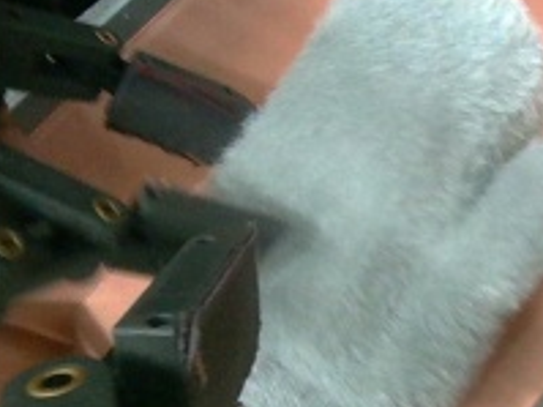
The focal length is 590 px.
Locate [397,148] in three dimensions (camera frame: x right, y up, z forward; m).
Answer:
(0.038, 0.016, 0.174)

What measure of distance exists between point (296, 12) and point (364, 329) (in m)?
0.161

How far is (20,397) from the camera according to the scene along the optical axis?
0.066 meters

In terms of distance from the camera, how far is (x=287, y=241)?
6.58 inches

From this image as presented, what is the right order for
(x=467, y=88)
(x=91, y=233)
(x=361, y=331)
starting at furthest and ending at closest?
(x=467, y=88) > (x=361, y=331) > (x=91, y=233)

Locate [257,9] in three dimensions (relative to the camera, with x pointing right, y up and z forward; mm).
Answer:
(-4, 80, 255)

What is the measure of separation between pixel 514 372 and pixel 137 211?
144 mm

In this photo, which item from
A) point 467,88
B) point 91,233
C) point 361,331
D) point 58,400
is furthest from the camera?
point 467,88

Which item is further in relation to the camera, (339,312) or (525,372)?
(525,372)

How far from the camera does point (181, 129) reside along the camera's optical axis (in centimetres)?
18.4

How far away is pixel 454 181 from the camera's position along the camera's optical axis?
0.558ft

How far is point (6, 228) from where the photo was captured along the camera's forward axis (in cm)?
11.2

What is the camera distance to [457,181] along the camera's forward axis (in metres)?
0.170

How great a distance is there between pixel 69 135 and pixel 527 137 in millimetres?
162

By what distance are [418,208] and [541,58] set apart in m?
0.075

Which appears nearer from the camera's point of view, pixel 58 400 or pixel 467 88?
pixel 58 400

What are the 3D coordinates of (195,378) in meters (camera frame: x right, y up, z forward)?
(-0.009, -0.020, 0.070)

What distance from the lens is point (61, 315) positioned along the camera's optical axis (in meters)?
0.260

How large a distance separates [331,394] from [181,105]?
0.093m

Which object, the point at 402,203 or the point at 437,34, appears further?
the point at 437,34

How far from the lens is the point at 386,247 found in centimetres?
16.4

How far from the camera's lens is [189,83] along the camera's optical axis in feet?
0.585
